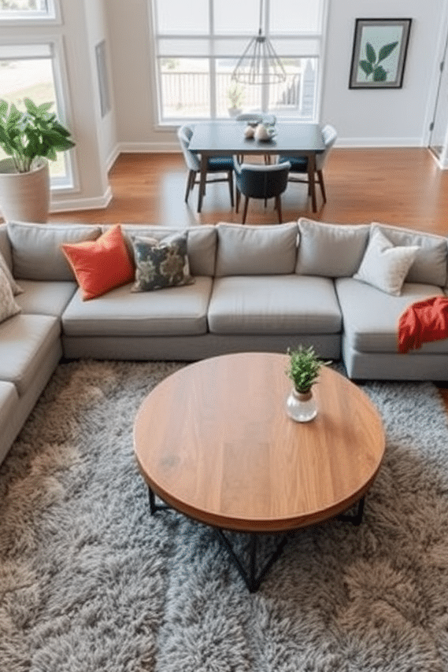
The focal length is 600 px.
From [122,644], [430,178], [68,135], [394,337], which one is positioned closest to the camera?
[122,644]

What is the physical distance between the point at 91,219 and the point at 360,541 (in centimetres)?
451

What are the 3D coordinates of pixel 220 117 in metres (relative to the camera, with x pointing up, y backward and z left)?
(3.14, -8.19, 0.06)

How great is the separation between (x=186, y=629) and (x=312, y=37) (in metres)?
7.15

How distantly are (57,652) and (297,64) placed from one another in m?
7.28

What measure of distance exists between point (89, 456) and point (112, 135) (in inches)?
218

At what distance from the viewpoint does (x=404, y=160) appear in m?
7.75

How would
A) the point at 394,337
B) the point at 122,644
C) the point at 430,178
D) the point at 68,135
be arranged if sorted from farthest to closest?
the point at 430,178 → the point at 68,135 → the point at 394,337 → the point at 122,644

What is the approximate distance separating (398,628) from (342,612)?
229 mm

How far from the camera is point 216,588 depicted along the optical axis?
9.13 feet

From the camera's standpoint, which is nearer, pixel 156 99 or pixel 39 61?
pixel 39 61

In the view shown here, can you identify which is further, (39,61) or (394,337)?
(39,61)

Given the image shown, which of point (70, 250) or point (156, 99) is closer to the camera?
point (70, 250)

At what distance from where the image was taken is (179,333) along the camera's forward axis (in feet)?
12.9

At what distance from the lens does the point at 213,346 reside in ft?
13.1

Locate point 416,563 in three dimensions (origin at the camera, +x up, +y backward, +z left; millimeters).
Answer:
(-1017, -2871, -881)

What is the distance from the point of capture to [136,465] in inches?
132

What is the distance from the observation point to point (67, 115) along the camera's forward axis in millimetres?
5957

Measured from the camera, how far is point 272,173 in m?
5.61

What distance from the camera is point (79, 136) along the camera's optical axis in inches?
240

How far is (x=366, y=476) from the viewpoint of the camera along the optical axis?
2.71 metres

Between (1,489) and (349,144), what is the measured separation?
6701 millimetres

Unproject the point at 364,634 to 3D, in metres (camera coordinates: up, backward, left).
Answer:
(-1.20, -2.61, -0.58)
